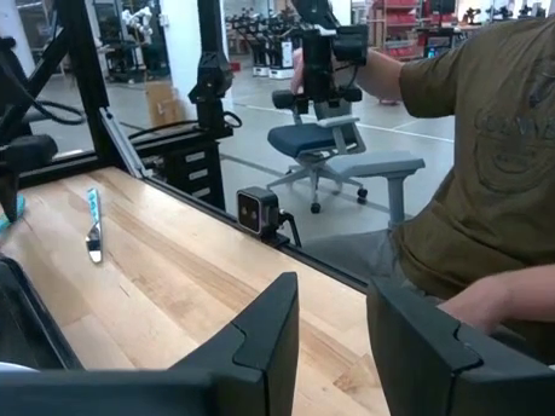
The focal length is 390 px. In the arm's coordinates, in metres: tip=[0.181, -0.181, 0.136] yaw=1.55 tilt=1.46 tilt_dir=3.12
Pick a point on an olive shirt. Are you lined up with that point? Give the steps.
Olive shirt: pixel (553, 189)
Spot straight below the gripper: below the image
Gap right in the image ~ 0.276 m
Gap up in the image ~ 0.321 m
Image right, in the arm's axes = (cos(yaw), sin(yaw)) = (cos(1.55), sin(1.55)) = (0.021, 1.000)
Image up, in the arm's axes = (-sin(yaw), cos(yaw)) = (-1.000, 0.021)
Move = gap right * image right + gap up * image up = 0.276 * (0.021, 1.000) + 0.321 * (-1.000, 0.021) = (-0.315, 0.283) m
Target = tip + move = (0.181, -0.181) + (-0.315, 0.283) = (-0.134, 0.102) m
Length of the move = sqrt((-0.315)**2 + 0.283**2) = 0.423 m
Lined up (within 0.02 m)? 0.423 >= 0.02, so no
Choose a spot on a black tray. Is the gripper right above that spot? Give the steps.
Black tray: pixel (29, 344)
Spot straight below the gripper: below the image
Gap right in the image ~ -0.229 m
Gap up in the image ~ 0.144 m
Image right, in the arm's axes = (cos(yaw), sin(yaw)) = (cos(1.55), sin(1.55)) = (0.021, 1.000)
Image up, in the arm's axes = (-sin(yaw), cos(yaw)) = (-1.000, 0.021)
Move = gap right * image right + gap up * image up = -0.229 * (0.021, 1.000) + 0.144 * (-1.000, 0.021) = (-0.149, -0.226) m
Target = tip + move = (0.181, -0.181) + (-0.149, -0.226) = (0.032, -0.407) m
Length of the move = sqrt((-0.149)**2 + (-0.226)**2) = 0.271 m
Lined up (within 0.02 m)? 0.271 >= 0.02, so no
